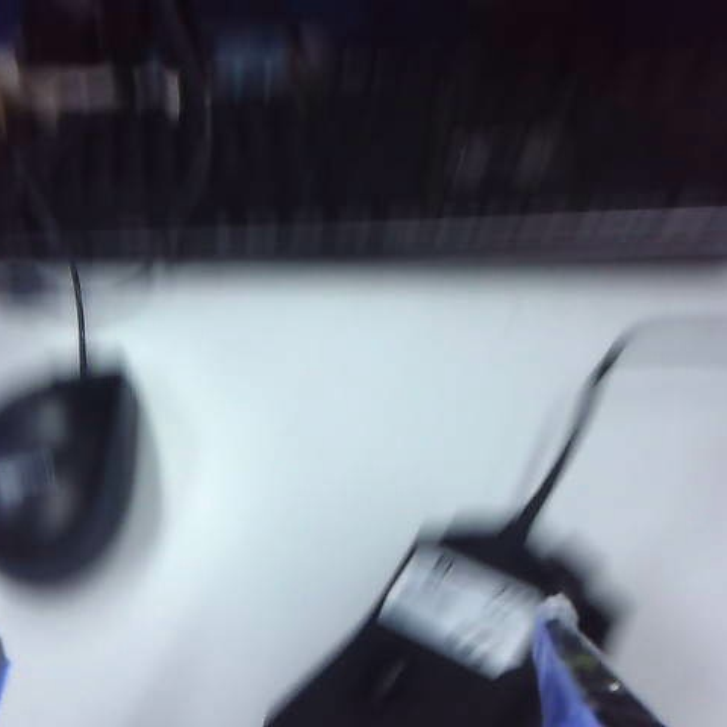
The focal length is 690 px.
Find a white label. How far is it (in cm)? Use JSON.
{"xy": [459, 606], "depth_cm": 18.6}
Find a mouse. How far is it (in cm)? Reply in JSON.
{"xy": [47, 483], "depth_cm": 25.0}
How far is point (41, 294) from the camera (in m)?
0.390
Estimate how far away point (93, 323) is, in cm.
36.8
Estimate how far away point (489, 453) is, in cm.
27.2
